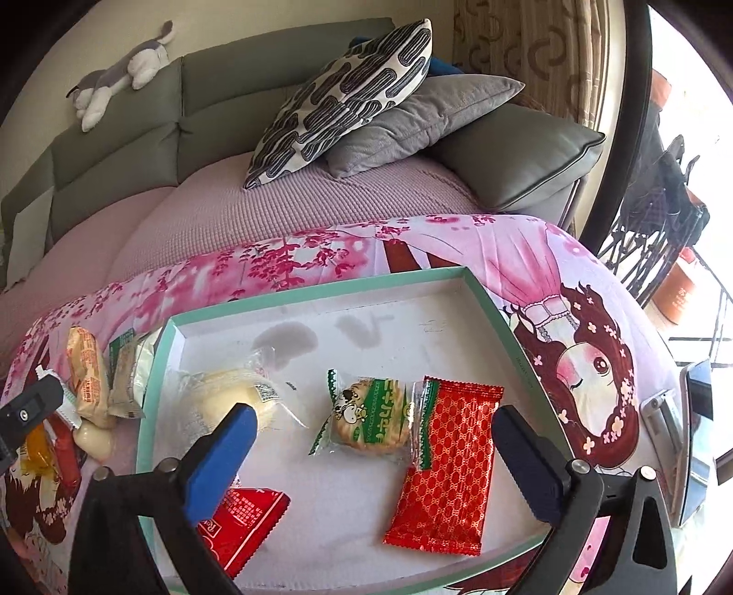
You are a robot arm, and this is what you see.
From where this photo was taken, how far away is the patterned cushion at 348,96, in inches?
12.8in.
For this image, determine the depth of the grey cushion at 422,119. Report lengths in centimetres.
38.9cm.
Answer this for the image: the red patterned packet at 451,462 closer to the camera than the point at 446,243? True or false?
True.
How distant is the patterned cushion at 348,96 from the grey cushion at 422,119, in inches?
5.4in.
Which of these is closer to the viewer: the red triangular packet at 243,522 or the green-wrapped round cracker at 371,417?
The red triangular packet.
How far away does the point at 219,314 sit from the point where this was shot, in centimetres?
22.9cm.
